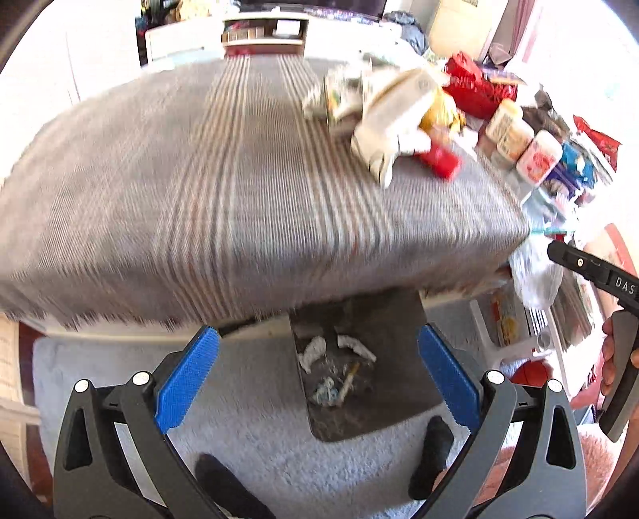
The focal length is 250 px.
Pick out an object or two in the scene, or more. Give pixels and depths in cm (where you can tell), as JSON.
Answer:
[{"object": "dark square waste bin", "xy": [361, 383], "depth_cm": 44.4}, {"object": "pale grey shaggy carpet", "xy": [260, 418], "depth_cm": 40.4}, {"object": "white crushed carton", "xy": [393, 116], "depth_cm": 16.2}, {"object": "orange-red ball", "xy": [531, 375]}, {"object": "grey-brown striped woven cloth", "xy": [224, 171], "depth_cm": 19.6}]

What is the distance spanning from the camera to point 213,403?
1.312 ft

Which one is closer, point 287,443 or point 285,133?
point 285,133

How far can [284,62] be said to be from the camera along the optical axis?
15.66 inches

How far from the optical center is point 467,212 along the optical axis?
222 mm

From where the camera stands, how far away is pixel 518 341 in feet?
1.576

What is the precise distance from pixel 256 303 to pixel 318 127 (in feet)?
0.675

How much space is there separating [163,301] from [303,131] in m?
0.226

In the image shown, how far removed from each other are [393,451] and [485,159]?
0.593 meters

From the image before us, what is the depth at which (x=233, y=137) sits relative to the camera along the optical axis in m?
0.224

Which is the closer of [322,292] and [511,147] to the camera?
[322,292]

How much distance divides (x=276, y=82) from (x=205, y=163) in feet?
0.771

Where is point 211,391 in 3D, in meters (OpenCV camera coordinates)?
(-0.221, 0.272, 0.411)

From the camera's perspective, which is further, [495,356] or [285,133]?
[495,356]

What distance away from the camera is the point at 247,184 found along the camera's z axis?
192mm

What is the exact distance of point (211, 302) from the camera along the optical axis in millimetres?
218

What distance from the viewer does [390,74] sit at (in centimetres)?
15.1

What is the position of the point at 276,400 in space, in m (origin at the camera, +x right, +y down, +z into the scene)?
(-0.088, 0.285, 0.429)
